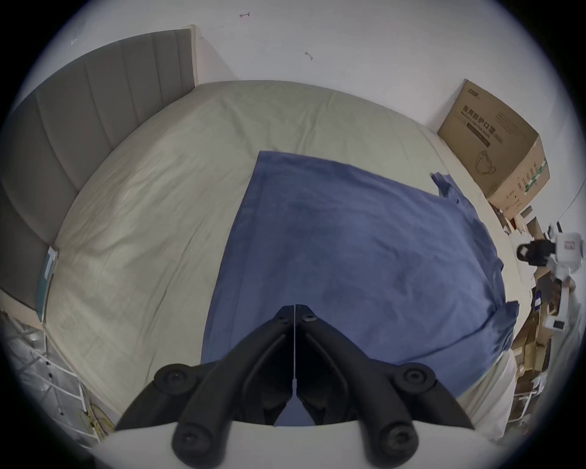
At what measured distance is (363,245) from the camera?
21.4 cm

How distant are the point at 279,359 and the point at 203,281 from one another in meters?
0.132

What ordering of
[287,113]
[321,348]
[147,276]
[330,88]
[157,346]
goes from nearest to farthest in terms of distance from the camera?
[321,348]
[157,346]
[147,276]
[287,113]
[330,88]

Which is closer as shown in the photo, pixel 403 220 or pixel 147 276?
pixel 147 276

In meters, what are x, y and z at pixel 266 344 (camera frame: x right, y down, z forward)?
(-0.012, 0.049, 0.067)

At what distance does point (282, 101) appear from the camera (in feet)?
1.471

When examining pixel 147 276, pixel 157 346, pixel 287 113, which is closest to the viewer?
pixel 157 346

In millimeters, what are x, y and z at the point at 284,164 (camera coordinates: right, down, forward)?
(-15, -120, 276)

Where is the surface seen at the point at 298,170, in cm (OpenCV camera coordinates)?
(0.8, -10.6, 27.1)

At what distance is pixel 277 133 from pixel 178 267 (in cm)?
31.4

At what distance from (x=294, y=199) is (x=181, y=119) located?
1.421 feet

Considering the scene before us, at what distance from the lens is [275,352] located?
6.9 cm

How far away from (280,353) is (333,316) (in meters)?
0.109

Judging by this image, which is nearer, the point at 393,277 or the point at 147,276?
the point at 147,276

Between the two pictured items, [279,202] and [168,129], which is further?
[168,129]

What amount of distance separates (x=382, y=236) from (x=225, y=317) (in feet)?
0.730

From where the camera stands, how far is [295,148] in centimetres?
30.7

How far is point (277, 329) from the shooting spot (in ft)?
0.255

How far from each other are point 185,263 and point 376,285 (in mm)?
227

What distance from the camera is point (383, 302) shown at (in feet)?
0.587

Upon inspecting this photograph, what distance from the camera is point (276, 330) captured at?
3.02 inches

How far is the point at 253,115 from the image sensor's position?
370 mm

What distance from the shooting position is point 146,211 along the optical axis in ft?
0.650
